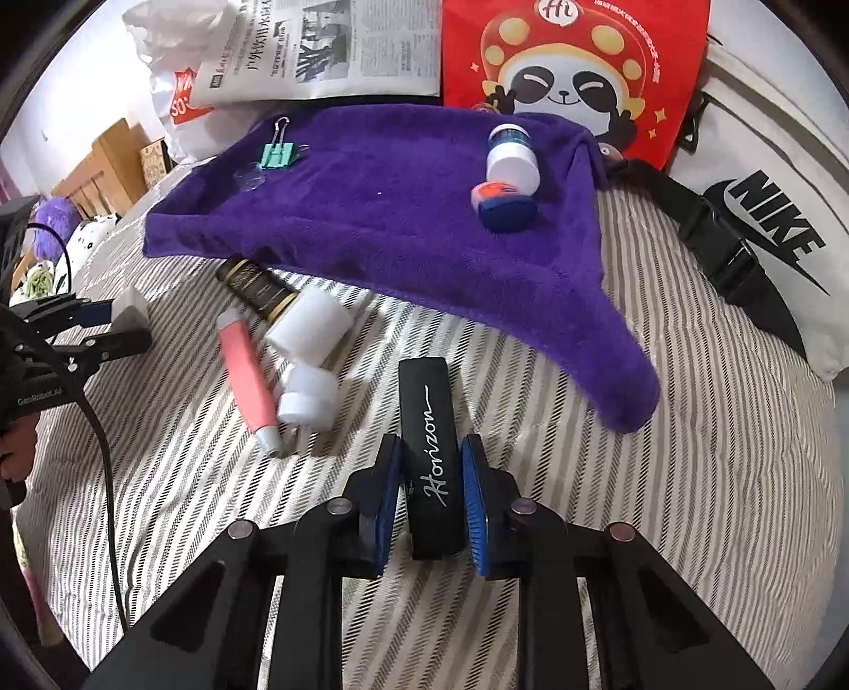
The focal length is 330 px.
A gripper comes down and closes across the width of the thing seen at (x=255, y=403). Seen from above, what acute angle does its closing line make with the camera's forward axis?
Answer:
about 58°
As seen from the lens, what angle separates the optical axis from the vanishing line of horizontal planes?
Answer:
about 57°
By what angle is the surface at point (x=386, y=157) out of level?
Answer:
about 1°
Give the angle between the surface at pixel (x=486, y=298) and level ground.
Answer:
about 89°
